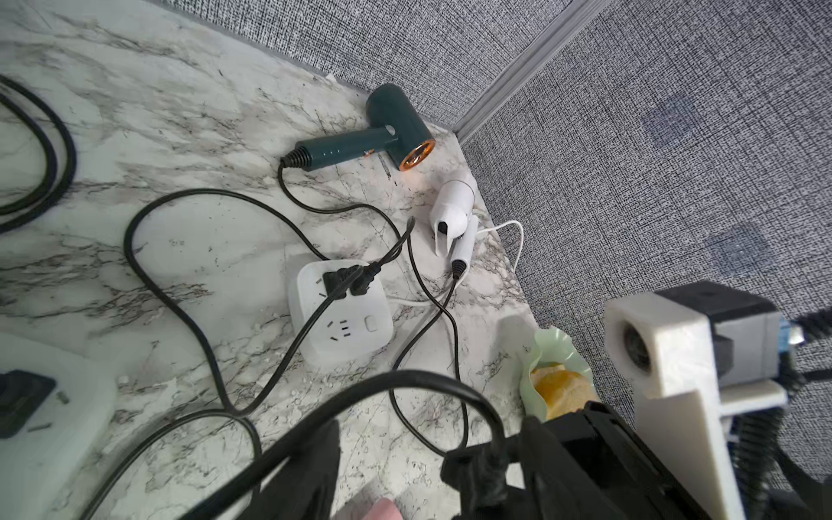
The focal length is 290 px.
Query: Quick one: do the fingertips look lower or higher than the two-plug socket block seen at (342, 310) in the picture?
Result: lower
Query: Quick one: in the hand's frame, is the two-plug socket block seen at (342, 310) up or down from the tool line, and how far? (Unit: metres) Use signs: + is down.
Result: 0.078
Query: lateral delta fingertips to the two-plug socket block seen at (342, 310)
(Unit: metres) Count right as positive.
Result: -0.081
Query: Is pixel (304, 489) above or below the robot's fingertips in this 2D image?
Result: below
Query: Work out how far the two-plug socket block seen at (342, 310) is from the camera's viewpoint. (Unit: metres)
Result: 0.285
